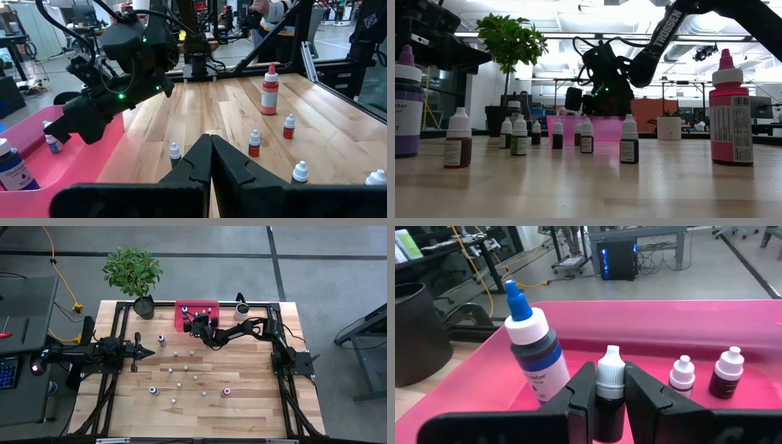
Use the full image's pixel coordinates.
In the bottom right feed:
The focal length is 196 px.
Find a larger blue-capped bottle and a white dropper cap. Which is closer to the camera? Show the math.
Larger blue-capped bottle: at (533, 350), depth ≈ 13.4 cm
White dropper cap: at (609, 374), depth ≈ 9.5 cm
Comparison: 9.5 < 13.4
Closer: white dropper cap
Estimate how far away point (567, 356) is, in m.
0.242
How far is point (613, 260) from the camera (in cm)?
243.8
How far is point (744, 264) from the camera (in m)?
2.322
